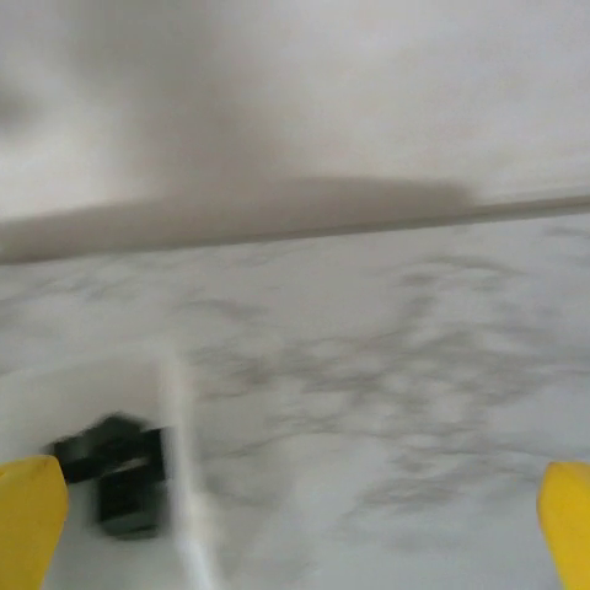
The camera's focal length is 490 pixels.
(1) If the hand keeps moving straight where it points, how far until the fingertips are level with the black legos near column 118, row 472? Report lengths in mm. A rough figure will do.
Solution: 163
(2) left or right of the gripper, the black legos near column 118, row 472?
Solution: left
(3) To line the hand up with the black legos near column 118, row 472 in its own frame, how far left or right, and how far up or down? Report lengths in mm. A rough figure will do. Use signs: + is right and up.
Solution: -118, -158
